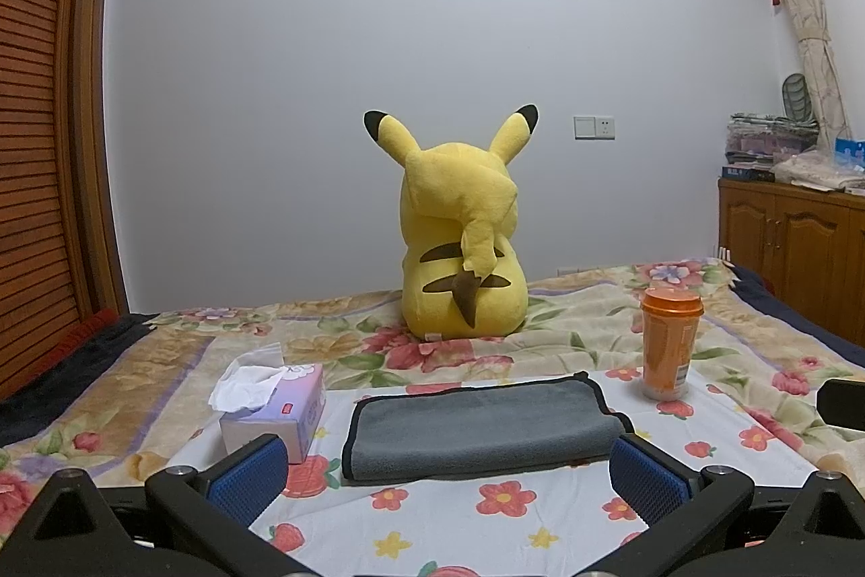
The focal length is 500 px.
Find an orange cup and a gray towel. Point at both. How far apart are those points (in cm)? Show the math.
Orange cup: at (670, 310), depth ≈ 55.9 cm
Gray towel: at (498, 429), depth ≈ 53.6 cm
Difference across the image ≈ 24.6 cm
Depth difference = 55.9 - 53.6 = 2.3 cm
Distance = √(difference across the image² + depth difference²) = √(24.6² + 2.3²) = 24.7 cm
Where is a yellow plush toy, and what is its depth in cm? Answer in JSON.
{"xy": [464, 283], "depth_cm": 84.0}
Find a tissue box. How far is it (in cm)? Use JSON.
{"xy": [292, 411], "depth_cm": 50.3}
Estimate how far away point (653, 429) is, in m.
0.53
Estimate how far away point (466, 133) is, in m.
1.78
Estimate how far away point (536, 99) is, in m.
1.76
